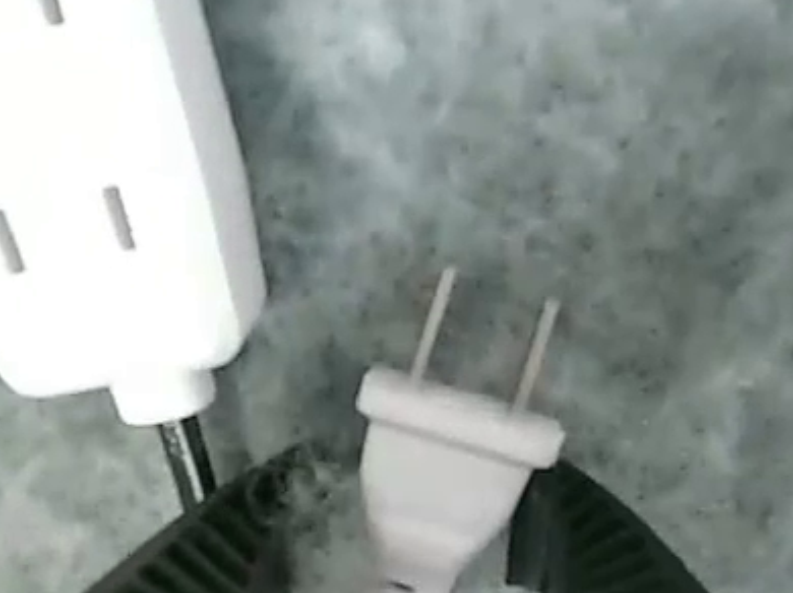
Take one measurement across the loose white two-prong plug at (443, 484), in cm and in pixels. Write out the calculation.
Real span ≈ 2.1 cm
Edge pixels: (365, 435), (508, 525)
Span in the image = √((508 − 365)² + (525 − 435)²) = 169 px
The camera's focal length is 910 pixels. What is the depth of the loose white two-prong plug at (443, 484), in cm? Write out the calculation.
Depth = focal length × real span ÷ span in the image = 910 × 2.1 ÷ 169 = 11.3 cm
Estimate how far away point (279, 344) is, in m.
0.11
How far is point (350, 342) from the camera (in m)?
0.11
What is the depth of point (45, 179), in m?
0.09
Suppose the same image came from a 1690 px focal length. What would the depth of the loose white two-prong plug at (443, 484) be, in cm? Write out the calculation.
Depth = focal length × real span ÷ span in the image = 1690 × 2.1 ÷ 169 = 21.0 cm
